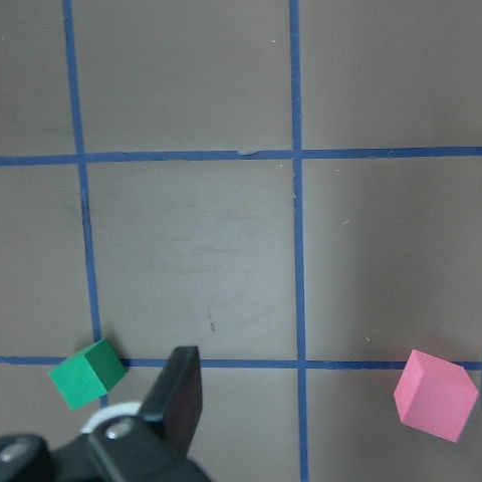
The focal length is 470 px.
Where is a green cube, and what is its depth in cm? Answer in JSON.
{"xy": [92, 371], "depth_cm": 50.7}
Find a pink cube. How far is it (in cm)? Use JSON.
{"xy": [436, 394], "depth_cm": 47.1}
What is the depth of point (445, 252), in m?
0.51
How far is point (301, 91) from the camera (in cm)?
48.9
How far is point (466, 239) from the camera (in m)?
0.50
